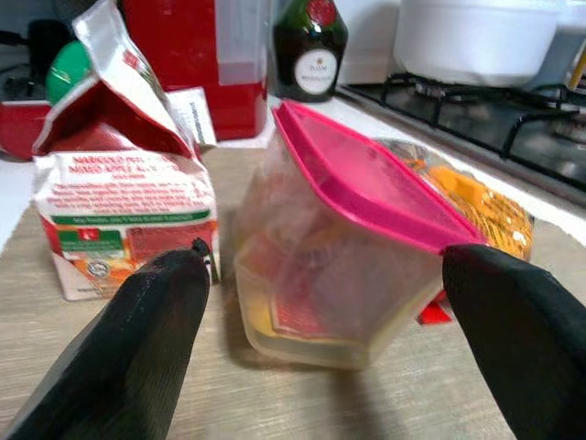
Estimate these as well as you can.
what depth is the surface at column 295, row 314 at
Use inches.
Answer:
5.1 inches.
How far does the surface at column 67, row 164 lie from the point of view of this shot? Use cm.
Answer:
Maybe 12.7 centimetres.
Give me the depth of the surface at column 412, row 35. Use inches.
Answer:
17.8 inches, roughly.
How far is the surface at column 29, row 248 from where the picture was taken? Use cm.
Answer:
Approximately 18.4 centimetres.
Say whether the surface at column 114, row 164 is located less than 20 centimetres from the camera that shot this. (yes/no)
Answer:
Yes
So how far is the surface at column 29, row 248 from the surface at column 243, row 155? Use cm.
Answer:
Best guess: 16.3 centimetres.
